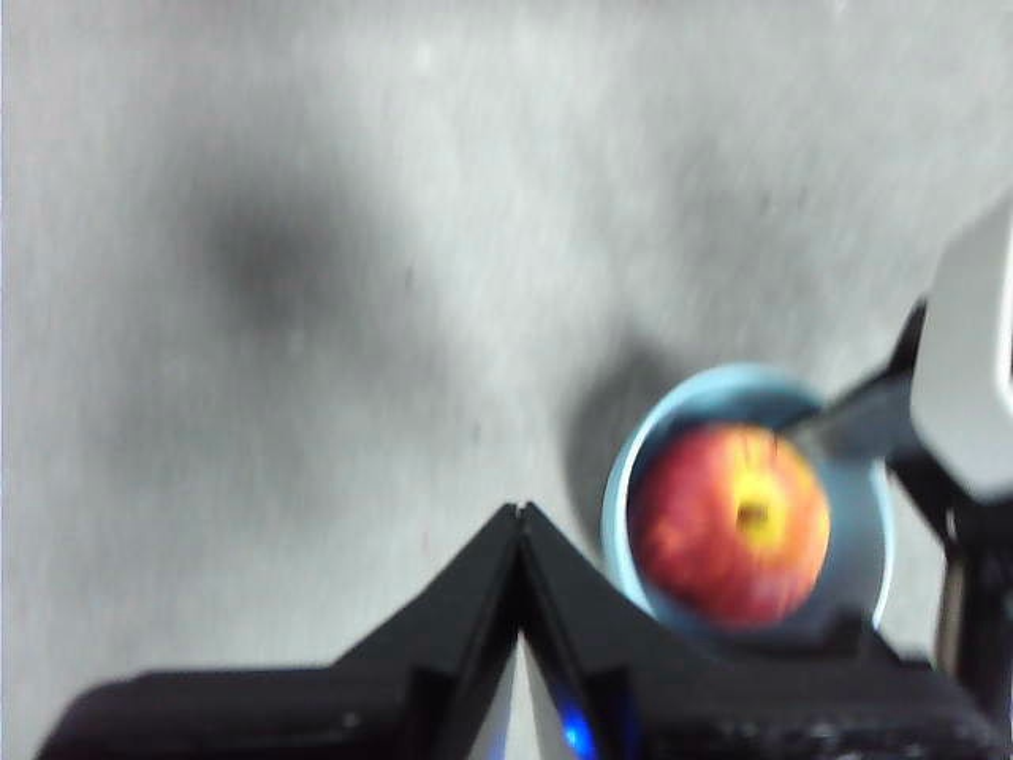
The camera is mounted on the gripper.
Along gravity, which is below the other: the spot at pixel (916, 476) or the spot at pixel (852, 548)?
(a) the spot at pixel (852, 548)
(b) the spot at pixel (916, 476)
(a)
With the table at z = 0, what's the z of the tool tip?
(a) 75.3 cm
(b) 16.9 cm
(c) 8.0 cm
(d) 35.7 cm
(b)
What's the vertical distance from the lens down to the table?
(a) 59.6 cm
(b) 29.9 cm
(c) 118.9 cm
(b)
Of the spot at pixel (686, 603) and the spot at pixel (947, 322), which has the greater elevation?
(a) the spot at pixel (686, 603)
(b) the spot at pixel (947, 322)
(b)
